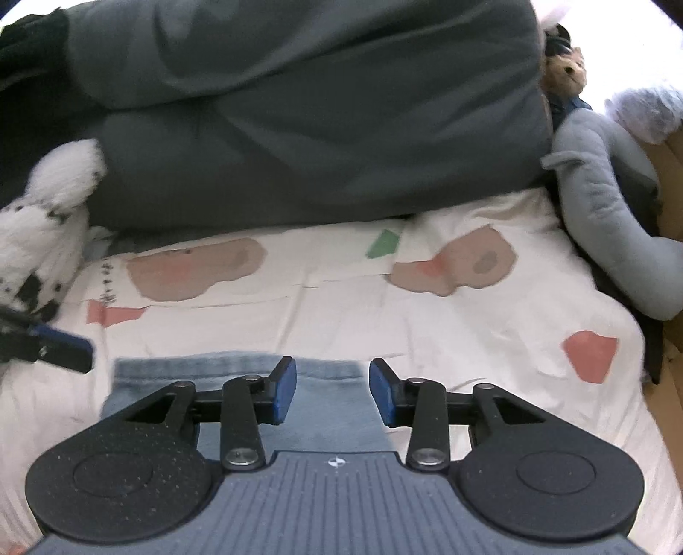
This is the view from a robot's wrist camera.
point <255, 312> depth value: 324 millimetres
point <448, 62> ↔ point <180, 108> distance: 336 millimetres
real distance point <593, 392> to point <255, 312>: 369 millimetres
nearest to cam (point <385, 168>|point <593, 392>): point <593, 392>
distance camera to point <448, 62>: 276 millimetres
